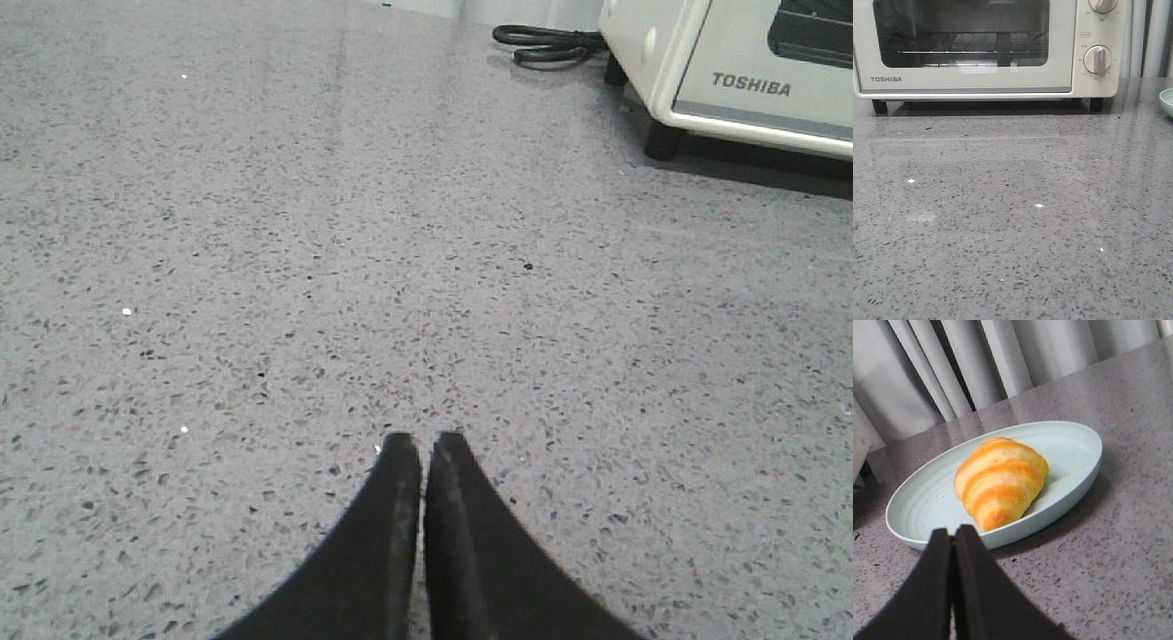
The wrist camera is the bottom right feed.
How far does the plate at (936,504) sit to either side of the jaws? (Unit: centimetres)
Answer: left 1.7 cm
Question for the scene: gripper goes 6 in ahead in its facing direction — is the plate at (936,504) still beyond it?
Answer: yes
